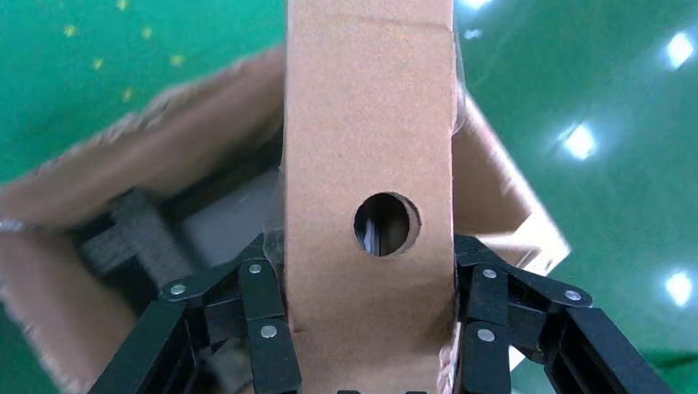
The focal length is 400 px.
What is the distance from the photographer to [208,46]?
1.808ft

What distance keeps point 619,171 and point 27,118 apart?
2.887ft

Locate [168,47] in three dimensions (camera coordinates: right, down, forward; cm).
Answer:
(-24.4, -20.2, 54.0)

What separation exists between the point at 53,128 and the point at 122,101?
87 millimetres

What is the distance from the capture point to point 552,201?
657 mm

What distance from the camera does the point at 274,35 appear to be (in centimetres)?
57.4

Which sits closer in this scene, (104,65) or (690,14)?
(104,65)

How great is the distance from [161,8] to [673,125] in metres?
0.853

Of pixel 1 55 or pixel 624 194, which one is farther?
pixel 624 194

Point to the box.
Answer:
[369,122]

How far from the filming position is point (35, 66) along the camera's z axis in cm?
49.3

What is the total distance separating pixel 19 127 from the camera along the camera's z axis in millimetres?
482

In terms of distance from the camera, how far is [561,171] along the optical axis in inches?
26.08

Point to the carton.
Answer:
[195,140]

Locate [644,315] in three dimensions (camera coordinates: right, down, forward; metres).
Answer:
(0.499, 0.200, 0.678)

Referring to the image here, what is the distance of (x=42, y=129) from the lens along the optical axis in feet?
1.601

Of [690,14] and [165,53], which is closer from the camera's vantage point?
[165,53]

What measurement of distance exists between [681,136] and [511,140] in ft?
1.105

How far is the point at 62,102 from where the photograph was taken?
0.497 m
